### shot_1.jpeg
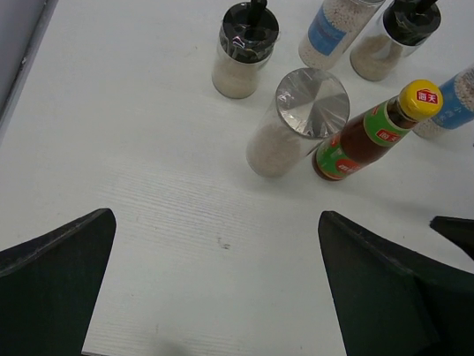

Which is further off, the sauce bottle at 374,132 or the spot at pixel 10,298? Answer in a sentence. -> It's the sauce bottle at 374,132.
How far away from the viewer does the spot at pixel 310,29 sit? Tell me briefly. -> 44.6 cm, roughly.
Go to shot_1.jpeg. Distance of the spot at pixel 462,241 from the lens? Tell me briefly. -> Around 25.7 cm.
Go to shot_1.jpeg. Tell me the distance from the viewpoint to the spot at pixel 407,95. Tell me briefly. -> Estimated at 27.8 cm.
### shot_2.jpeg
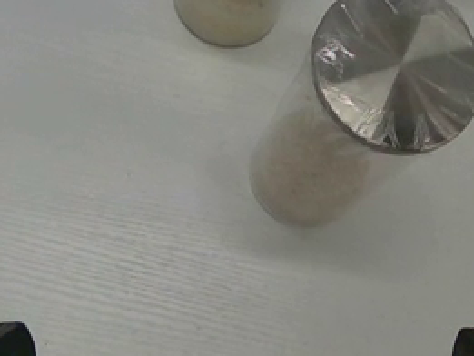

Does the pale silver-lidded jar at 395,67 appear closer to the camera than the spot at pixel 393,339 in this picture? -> yes
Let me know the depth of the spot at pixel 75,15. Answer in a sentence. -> It's 41.5 cm away.
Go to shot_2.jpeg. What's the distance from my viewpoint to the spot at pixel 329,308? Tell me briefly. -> Depth: 39.0 cm.
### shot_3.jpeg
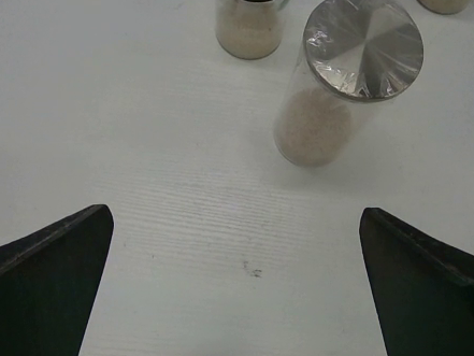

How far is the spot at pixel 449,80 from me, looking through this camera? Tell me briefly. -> Estimated at 38.9 cm.
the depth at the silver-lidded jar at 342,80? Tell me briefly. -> 21.8 cm.
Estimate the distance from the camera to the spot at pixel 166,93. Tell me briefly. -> Maybe 37.3 cm.
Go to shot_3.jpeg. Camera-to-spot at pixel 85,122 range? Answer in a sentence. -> It's roughly 36.3 cm from the lens.
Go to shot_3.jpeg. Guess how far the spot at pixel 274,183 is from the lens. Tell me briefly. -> Estimated at 35.8 cm.
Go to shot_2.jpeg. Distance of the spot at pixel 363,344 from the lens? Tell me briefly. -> Around 38.8 cm.
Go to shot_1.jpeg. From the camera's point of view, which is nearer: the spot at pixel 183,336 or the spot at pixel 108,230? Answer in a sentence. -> The nearer one is the spot at pixel 108,230.
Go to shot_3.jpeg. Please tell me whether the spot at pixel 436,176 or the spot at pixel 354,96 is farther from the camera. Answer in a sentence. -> The more distant is the spot at pixel 436,176.
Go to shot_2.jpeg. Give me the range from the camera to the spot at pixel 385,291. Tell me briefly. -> Estimated at 39.8 cm.
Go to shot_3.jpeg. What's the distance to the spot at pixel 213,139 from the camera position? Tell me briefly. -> Close to 36.5 cm.
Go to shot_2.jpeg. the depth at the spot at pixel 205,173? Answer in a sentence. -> The depth is 40.1 cm.
